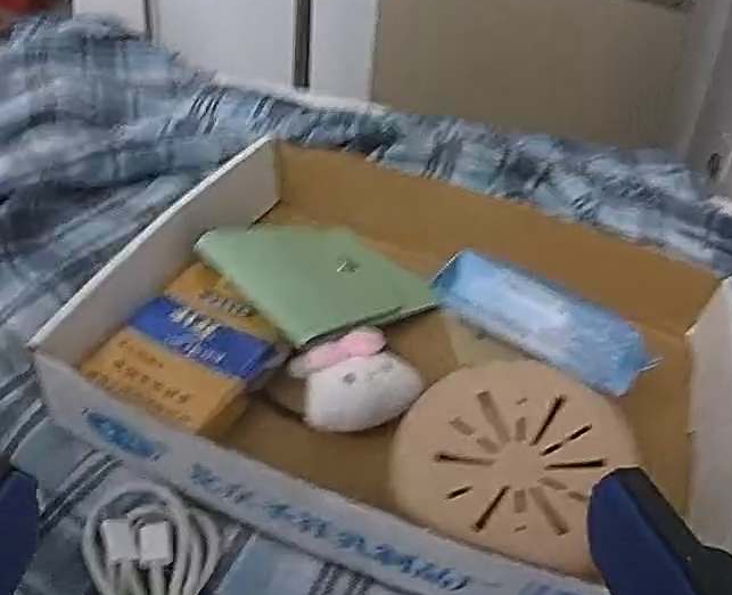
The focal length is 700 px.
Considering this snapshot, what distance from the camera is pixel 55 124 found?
394 mm

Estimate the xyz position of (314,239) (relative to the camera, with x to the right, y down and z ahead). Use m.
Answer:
(-0.023, -0.026, 0.321)

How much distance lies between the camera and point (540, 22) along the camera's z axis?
105.6cm

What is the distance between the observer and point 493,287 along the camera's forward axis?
24.1cm

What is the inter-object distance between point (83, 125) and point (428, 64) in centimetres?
84.7

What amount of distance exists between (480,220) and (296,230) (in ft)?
0.29

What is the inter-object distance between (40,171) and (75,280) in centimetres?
7.8

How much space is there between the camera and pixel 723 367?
26.7cm

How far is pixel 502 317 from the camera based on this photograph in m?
0.24

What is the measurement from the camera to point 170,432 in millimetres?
203

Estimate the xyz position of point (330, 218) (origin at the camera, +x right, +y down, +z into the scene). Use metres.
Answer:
(-0.018, -0.041, 0.362)

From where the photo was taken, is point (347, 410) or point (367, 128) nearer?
point (347, 410)

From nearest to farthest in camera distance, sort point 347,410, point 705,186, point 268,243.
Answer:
point 347,410 → point 268,243 → point 705,186

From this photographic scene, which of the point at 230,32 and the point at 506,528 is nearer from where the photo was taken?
the point at 506,528

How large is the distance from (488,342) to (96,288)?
0.493 ft

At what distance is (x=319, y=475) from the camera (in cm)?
24.0

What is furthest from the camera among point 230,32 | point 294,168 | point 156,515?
point 230,32

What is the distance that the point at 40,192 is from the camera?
1.123ft

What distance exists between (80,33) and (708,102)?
5.023 ft

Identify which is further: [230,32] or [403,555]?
[230,32]

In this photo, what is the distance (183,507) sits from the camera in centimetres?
21.7

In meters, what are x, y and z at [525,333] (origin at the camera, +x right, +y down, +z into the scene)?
(0.055, 0.012, 0.237)

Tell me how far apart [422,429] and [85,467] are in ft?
0.39
